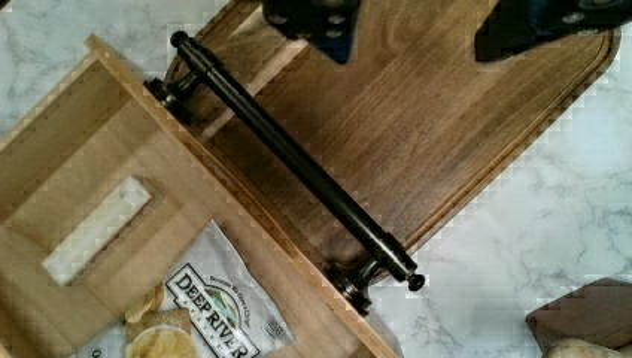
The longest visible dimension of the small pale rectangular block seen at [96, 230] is 11.8 centimetres.
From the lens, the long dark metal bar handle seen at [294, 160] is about 38.4 centimetres away.
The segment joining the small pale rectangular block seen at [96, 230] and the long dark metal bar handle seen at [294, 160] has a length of 19.4 centimetres.
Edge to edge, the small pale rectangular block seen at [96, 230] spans 2.9 centimetres.
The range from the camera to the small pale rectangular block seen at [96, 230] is 41.7 centimetres.
